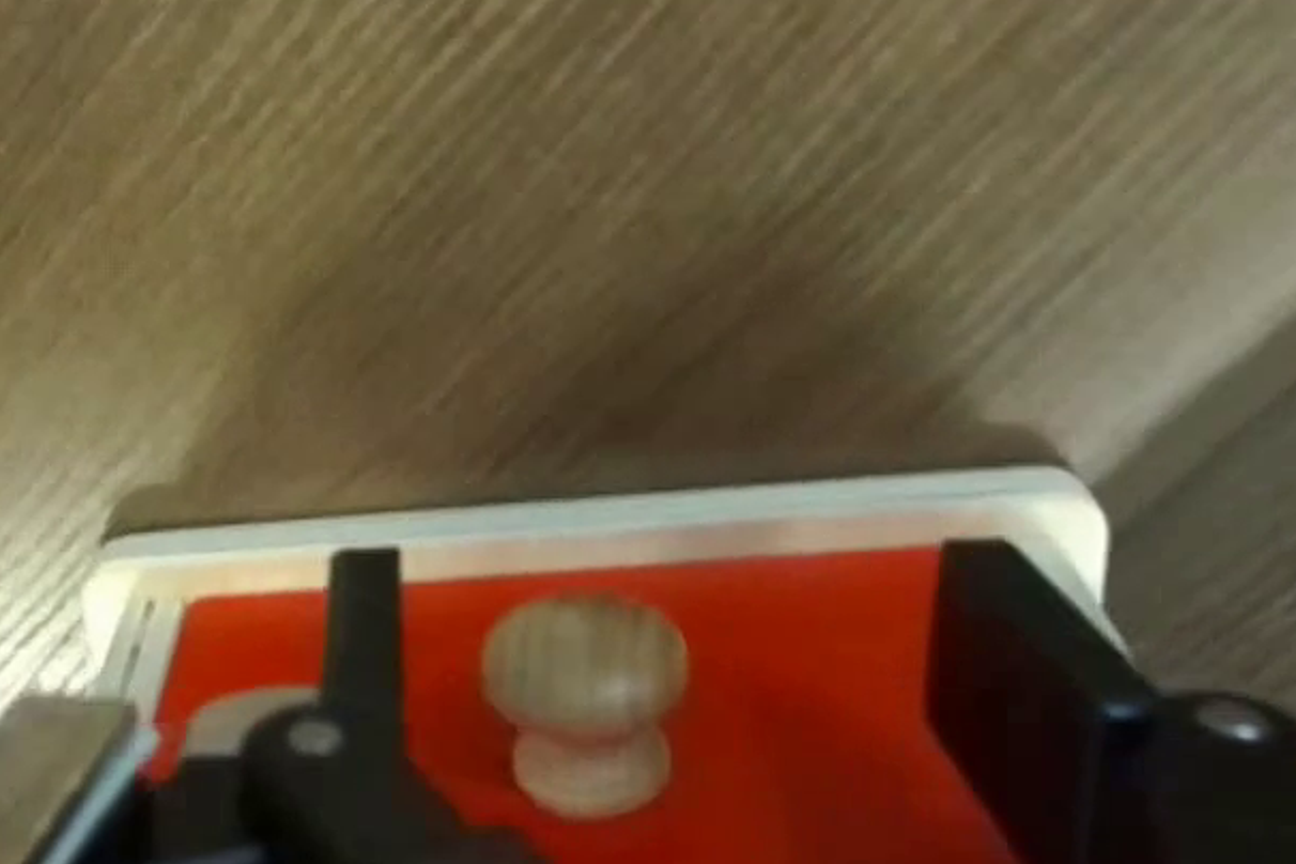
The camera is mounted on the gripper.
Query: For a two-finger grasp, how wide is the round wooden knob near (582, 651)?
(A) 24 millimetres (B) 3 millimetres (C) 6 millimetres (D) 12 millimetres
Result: (A) 24 millimetres
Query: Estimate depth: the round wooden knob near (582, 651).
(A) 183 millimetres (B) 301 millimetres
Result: (A) 183 millimetres
